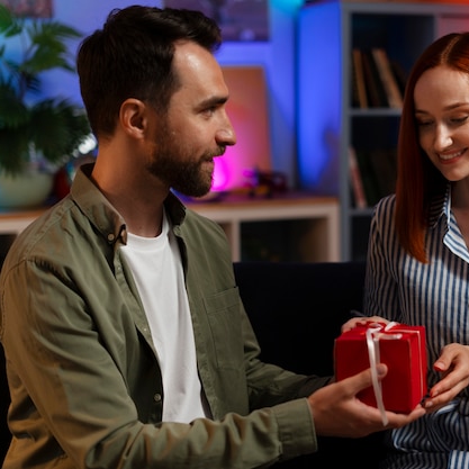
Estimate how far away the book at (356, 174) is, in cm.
419.1
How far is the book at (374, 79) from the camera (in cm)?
422.3
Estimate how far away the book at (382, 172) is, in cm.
424.2
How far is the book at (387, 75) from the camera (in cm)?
425.4
